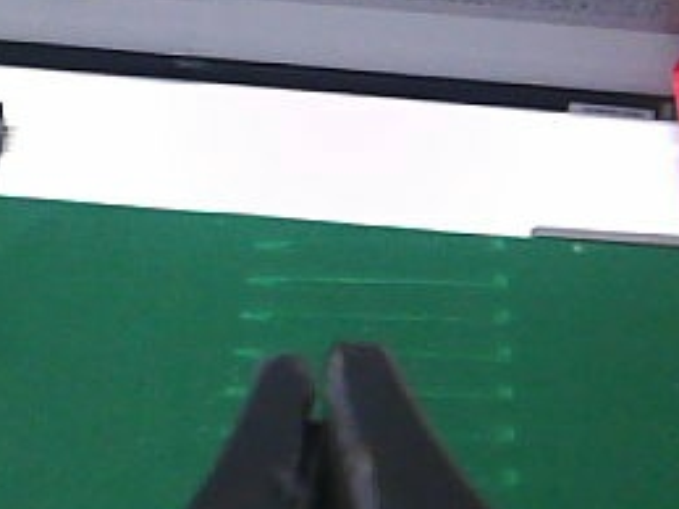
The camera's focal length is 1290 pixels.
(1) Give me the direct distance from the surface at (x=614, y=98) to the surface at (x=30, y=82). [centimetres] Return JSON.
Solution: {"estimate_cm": 27.0}
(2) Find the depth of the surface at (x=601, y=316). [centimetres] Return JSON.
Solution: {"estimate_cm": 39.1}
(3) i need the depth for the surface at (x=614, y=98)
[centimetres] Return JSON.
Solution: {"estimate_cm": 59.0}
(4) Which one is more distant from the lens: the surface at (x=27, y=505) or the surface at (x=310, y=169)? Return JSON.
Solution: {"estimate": "surface at (x=310, y=169)"}
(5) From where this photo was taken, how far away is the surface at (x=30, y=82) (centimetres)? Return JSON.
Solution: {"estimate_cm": 59.2}
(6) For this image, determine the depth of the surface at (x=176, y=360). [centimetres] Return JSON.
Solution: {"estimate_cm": 37.2}
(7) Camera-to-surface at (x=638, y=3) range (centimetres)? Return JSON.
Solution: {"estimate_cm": 53.9}
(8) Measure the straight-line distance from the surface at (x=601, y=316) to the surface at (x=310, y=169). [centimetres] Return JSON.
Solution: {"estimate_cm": 19.1}
